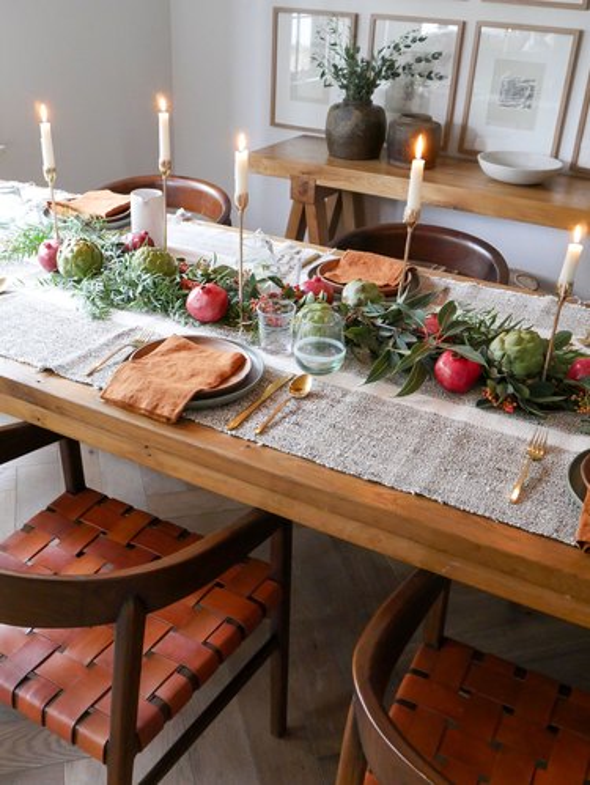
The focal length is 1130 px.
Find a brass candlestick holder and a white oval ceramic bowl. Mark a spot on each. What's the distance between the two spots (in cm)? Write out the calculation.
Brass candlestick holder: at (241, 254), depth ≈ 229.5 cm
White oval ceramic bowl: at (519, 167), depth ≈ 392.8 cm
Gap across the image ≈ 102.6 cm
Depth gap = 392.8 − 229.5 = 163.3 cm
Straight-line distance = √(gap across the image² + depth gap²) = √(102.6² + 163.3²) = 192.9 cm
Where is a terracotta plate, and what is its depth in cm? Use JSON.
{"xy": [217, 346], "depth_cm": 221.1}
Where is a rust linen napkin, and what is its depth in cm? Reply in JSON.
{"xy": [170, 378], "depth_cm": 206.5}
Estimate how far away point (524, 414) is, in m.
2.04
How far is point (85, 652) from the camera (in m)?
1.96
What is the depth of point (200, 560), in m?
1.78
